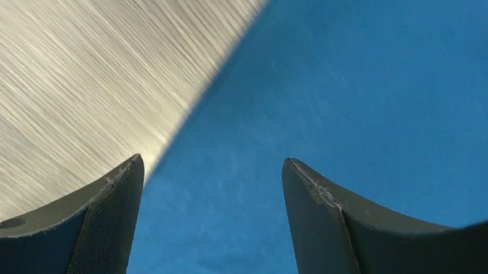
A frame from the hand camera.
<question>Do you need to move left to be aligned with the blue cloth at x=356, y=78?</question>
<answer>No.</answer>
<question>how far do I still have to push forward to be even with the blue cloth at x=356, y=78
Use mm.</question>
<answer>101</answer>
